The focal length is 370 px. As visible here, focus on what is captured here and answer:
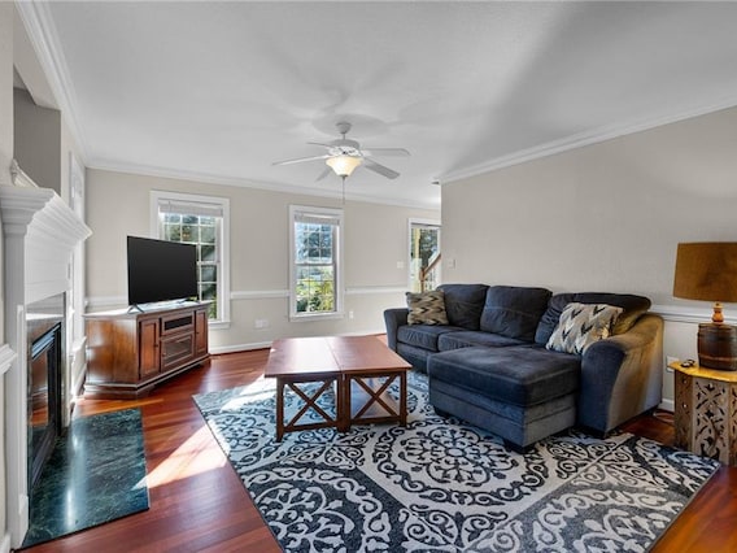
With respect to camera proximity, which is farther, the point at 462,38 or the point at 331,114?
the point at 331,114

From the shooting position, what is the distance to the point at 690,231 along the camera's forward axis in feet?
9.39

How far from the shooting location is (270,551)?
1.51m

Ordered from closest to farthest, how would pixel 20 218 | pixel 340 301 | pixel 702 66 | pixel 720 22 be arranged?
pixel 20 218, pixel 720 22, pixel 702 66, pixel 340 301

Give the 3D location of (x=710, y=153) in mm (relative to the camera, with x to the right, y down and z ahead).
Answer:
(2541, -913, 2769)

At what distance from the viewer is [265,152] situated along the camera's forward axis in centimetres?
385

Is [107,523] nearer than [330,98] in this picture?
Yes

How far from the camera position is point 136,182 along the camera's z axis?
4.31m

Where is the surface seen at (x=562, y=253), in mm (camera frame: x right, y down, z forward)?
(1933, -228, 3702)

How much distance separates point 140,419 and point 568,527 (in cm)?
287

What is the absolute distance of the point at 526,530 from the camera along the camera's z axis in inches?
63.9

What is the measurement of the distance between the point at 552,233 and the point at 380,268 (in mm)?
3037

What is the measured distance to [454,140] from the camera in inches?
140

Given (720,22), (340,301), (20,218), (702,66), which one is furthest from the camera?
(340,301)

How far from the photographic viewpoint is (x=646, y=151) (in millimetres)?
3091

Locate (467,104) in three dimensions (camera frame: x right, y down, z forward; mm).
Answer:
(740, -1284, 2765)

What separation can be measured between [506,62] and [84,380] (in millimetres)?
4331

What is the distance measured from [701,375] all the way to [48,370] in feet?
13.1

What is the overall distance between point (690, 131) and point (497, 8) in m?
2.18

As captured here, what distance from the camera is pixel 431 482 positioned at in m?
1.97

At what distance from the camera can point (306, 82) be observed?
2403mm

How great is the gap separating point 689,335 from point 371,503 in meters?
2.76

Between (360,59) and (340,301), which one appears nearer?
(360,59)
